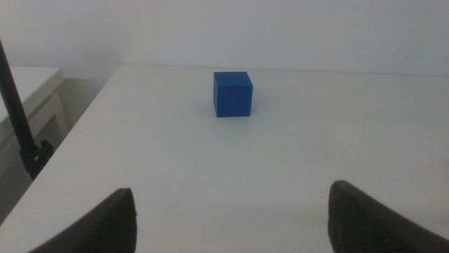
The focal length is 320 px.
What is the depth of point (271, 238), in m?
0.29
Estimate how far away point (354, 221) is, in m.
0.10
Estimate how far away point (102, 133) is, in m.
0.43
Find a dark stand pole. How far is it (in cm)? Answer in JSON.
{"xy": [17, 120], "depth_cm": 43.4}
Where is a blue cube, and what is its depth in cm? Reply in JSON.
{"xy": [233, 94], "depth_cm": 45.0}
